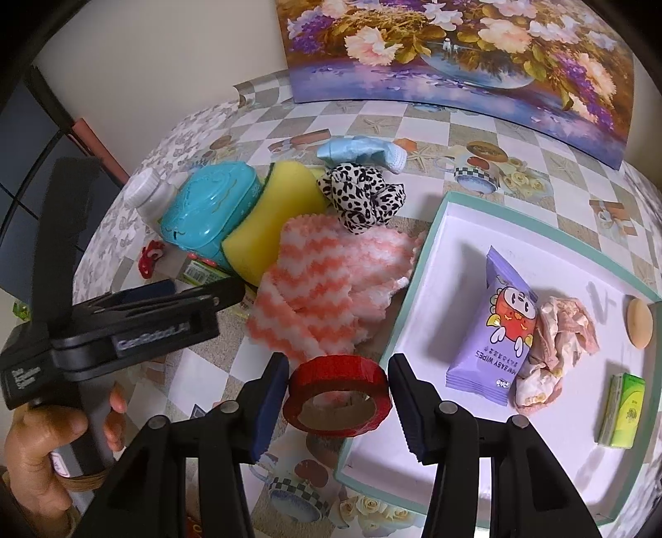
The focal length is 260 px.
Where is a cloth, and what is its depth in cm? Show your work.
Position in the image: (327, 292)
Opposite edges: (271, 266), (386, 306)
Span in the image = √((386 − 271)² + (306 − 266)²) = 122 px
Actual span ≈ 8.0 cm
Depth = focal length × actual span ÷ span in the image = 260 × 8.0 ÷ 122 = 17.0 cm
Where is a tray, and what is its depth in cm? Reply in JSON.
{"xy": [375, 471], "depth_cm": 14.5}
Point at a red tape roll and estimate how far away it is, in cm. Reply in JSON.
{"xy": [334, 372], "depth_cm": 10.2}
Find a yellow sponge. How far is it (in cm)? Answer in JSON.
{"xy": [290, 193], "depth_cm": 17.2}
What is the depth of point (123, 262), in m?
0.315
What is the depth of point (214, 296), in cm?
14.0
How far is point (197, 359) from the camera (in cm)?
21.2
